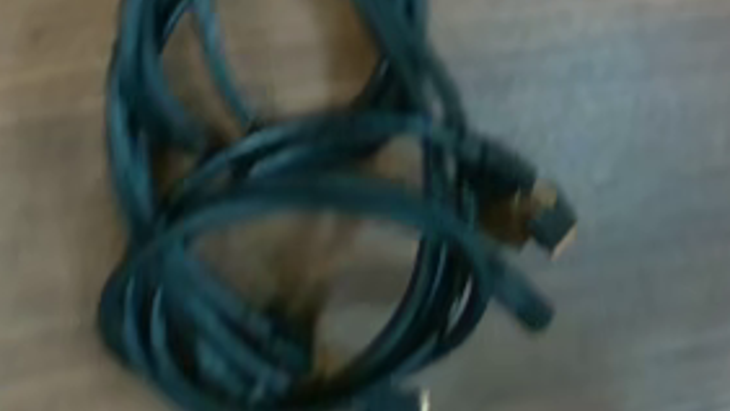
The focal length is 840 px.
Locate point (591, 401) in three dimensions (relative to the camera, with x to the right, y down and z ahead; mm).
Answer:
(81, 73, 331)

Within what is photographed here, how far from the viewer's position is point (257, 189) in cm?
24.2

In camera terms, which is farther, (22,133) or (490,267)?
(490,267)

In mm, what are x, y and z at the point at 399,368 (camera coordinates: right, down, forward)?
(10, 52, 275)

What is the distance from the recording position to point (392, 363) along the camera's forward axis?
0.27 meters

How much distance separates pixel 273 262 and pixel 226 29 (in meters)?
0.07

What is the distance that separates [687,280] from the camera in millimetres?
342

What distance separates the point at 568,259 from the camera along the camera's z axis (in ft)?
1.05

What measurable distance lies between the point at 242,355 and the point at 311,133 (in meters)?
0.07

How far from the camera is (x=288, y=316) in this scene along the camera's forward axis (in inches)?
10.91

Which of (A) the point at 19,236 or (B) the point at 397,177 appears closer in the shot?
(A) the point at 19,236

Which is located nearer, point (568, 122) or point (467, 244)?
point (467, 244)

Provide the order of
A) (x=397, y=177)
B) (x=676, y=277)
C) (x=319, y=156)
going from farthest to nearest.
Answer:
(x=676, y=277) → (x=397, y=177) → (x=319, y=156)

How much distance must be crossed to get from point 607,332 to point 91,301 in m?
0.19

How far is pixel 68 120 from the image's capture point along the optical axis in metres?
0.24

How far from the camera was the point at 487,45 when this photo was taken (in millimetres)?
297

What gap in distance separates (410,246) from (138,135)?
0.10 m

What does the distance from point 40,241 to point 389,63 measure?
0.12 meters

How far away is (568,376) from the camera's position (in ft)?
1.07

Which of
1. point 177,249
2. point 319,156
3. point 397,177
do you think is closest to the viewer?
point 177,249

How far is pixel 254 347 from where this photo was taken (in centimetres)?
25.3

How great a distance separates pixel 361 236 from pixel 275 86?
0.189 feet

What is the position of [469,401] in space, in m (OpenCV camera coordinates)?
(0.036, 0.070, 0.309)
